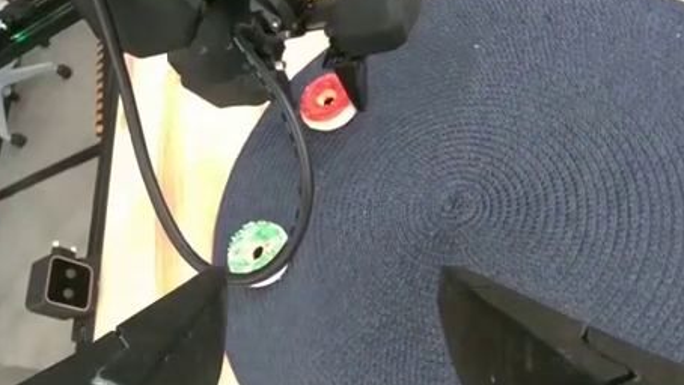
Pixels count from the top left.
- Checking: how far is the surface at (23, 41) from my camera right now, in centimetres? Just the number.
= 68.8
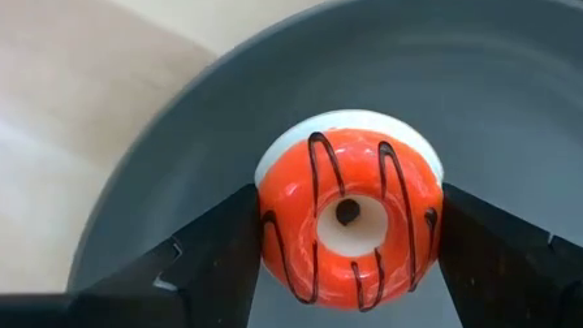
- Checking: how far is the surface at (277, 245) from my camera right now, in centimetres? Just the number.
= 9.7
